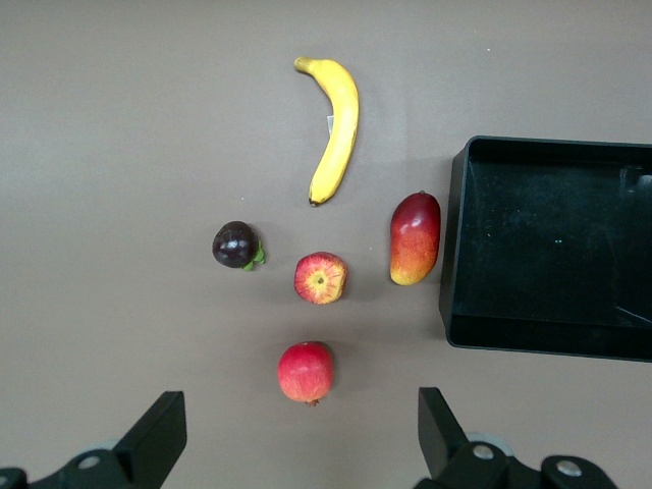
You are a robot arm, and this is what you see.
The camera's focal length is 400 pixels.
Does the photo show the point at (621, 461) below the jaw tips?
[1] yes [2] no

1

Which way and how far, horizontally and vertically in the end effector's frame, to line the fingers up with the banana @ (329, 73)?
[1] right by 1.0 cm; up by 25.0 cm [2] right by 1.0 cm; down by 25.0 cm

1

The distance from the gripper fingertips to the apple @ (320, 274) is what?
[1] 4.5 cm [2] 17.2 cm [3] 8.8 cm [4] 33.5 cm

4

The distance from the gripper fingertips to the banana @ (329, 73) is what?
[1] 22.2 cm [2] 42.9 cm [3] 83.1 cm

2

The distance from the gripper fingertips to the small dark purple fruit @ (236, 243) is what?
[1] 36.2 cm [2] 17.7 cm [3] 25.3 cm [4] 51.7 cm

1

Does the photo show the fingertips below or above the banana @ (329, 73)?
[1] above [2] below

2

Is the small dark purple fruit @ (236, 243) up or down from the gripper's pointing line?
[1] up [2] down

1

